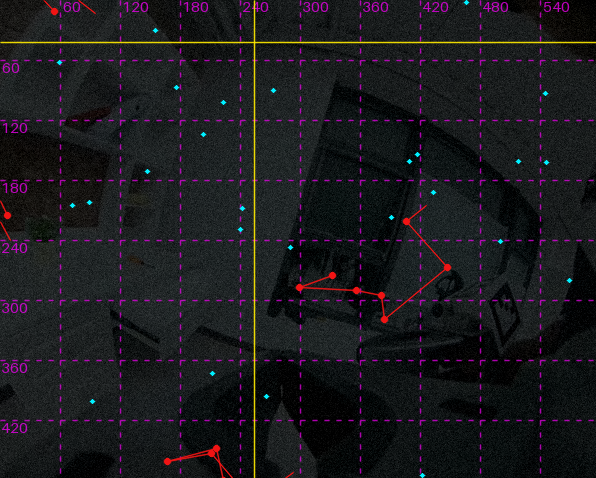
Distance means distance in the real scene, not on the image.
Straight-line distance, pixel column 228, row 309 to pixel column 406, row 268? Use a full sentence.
Measured point to point, pixel column 228, row 309 and pixel column 406, row 268 are 1.63 metres apart.
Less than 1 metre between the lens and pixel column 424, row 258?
Nope.
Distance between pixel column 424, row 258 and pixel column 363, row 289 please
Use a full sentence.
The actual distance between pixel column 424, row 258 and pixel column 363, row 289 is close to 0.67 metres.
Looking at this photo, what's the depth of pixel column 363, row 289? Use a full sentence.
The camera is separated from pixel column 363, row 289 by 1.71 metres.
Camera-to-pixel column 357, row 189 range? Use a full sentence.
Pixel column 357, row 189 has a depth from the camera of 1.60 metres.
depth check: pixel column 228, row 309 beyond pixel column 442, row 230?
Nope.
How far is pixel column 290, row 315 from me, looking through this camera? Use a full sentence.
Pixel column 290, row 315 appears at a camera distance of 1.37 metres.
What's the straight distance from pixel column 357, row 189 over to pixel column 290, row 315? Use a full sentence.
The 3D distance between pixel column 357, row 189 and pixel column 290, row 315 comes to 1.24 metres.
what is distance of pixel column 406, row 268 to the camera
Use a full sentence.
Pixel column 406, row 268 appears at a camera distance of 1.56 metres.
